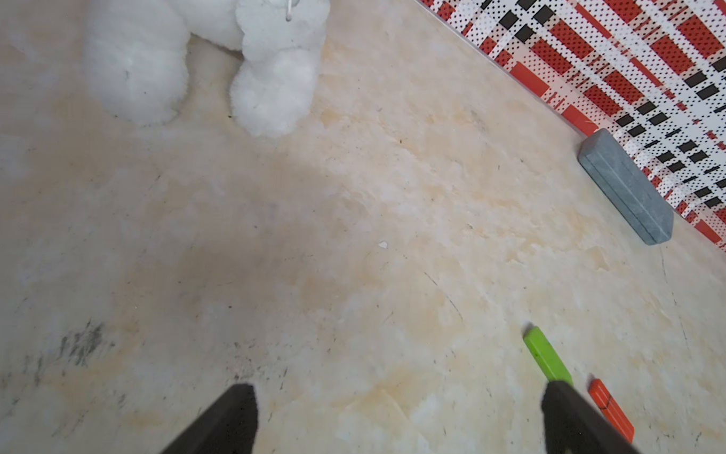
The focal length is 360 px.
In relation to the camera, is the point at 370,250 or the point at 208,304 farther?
the point at 370,250

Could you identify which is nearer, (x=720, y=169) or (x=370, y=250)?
(x=370, y=250)

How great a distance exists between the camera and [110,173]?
219mm

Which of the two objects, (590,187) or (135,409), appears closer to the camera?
(135,409)

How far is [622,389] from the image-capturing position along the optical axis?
35.1 centimetres

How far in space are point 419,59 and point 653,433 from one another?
17.28 inches

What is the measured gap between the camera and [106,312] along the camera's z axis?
198 mm

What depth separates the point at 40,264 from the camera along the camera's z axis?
0.193 m

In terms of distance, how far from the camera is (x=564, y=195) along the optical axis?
0.427 meters

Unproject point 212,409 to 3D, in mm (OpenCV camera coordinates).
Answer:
(-33, 38, 88)

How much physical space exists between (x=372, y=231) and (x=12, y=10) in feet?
0.833

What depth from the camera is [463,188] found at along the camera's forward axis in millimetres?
350

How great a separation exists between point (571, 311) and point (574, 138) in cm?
26.2

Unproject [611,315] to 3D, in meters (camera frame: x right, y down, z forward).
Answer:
(0.280, 0.093, 0.386)

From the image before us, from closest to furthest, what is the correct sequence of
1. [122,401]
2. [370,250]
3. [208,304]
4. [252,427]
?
[252,427] → [122,401] → [208,304] → [370,250]

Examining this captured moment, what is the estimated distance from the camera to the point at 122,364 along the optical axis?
19.3 centimetres

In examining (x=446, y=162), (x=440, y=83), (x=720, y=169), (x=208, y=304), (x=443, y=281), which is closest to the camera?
(x=208, y=304)

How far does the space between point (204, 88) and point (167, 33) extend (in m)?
0.058

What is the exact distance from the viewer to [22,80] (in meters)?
0.215

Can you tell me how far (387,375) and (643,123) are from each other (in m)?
0.569

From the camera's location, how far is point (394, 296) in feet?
0.895

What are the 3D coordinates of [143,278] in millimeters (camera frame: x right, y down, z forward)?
(-116, 25, 209)

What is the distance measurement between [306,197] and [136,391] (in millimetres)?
139
